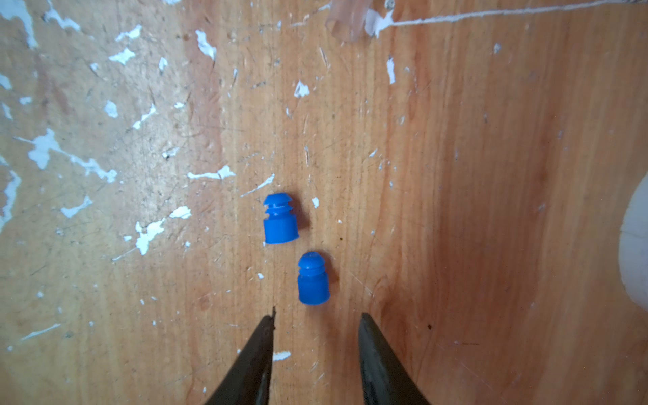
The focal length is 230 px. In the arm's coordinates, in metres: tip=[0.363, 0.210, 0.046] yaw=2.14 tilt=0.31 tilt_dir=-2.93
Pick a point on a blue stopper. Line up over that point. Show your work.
Blue stopper: pixel (314, 279)
Spot straight below the gripper: (314, 300)
Offset right in the image ≈ 0.000 m
Offset up in the image ≈ 0.009 m
Image right, in the arm's axes = (cos(yaw), sin(yaw)) = (cos(2.14), sin(2.14)) = (-0.539, 0.842)
Image up, in the arm's axes = (-sin(yaw), cos(yaw)) = (-0.842, -0.539)
Move = offset right × image right + offset up × image up = 0.000 × (-0.539, 0.842) + 0.009 × (-0.842, -0.539) = (-0.008, -0.005) m
Target = tip + move = (0.363, 0.210) + (-0.008, -0.005) = (0.355, 0.205) m
Distance to move = √((-0.008)² + (-0.005)²) = 0.009 m
Already lined up (within 0.02 m)? 0.009 < 0.02, so yes
